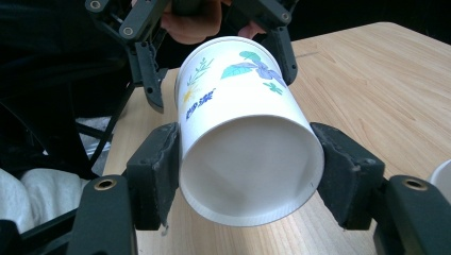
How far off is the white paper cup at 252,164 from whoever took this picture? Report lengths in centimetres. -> 8.1 cm
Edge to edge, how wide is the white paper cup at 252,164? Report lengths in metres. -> 0.044 m
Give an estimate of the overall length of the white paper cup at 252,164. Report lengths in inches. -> 3.4 in
